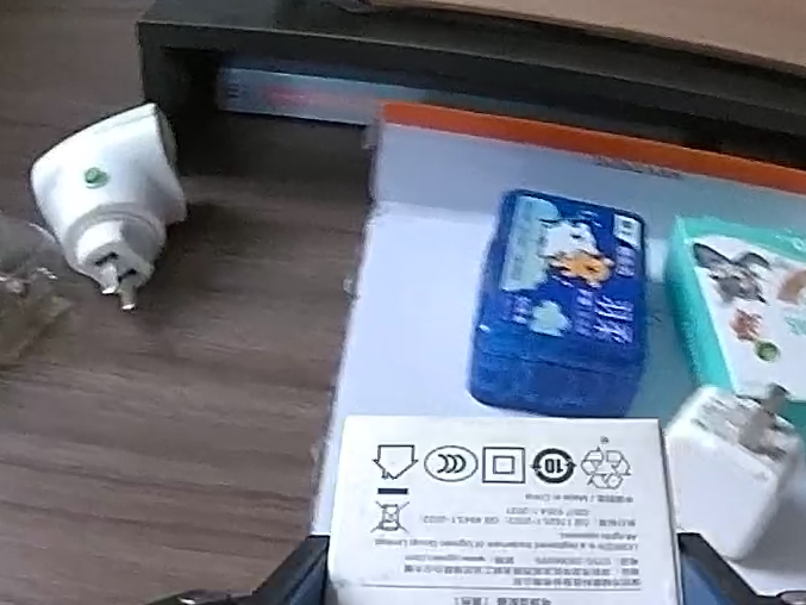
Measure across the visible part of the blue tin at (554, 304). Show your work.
Physical size ≈ 5.8 cm
Opposite edges: (479, 294), (646, 318)
Size in the image = sqrt((646 - 479)^2 + (318 - 294)^2) = 169 px
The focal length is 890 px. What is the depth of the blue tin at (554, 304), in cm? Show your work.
Depth = focal length * physical size / size in the image = 890 * 5.8 / 169 = 30.5 cm
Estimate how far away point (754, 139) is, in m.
0.380
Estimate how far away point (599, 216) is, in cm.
34.3
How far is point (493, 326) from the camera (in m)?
0.291
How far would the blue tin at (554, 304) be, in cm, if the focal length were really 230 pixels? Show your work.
Depth = focal length * physical size / size in the image = 230 * 5.8 / 169 = 7.9 cm
